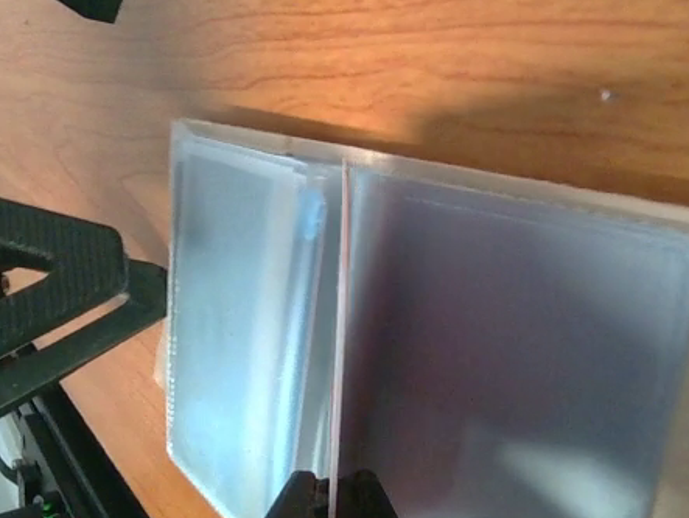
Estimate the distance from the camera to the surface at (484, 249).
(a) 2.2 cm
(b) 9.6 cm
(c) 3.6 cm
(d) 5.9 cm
(b) 9.6 cm
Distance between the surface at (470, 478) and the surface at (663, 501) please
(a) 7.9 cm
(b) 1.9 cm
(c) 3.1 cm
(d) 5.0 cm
(c) 3.1 cm
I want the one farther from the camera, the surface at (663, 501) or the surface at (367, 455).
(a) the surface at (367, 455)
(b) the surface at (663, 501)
(a) the surface at (367, 455)
